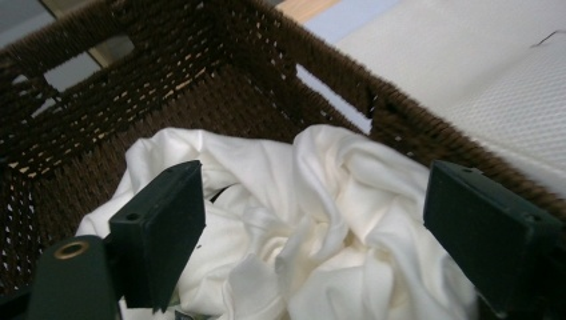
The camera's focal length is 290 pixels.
Tell me which of the point at <430, 212> and the point at <306, 144> is more distant from the lens.
(a) the point at <306, 144>
(b) the point at <430, 212>
a
Between the point at <430, 212> and the point at <75, 150>, how far is it?
(a) 35 centimeters
(b) 63 centimeters
a
Need depth of the point at <75, 150> from the camera.
(a) 31 centimeters
(b) 62 centimeters
a
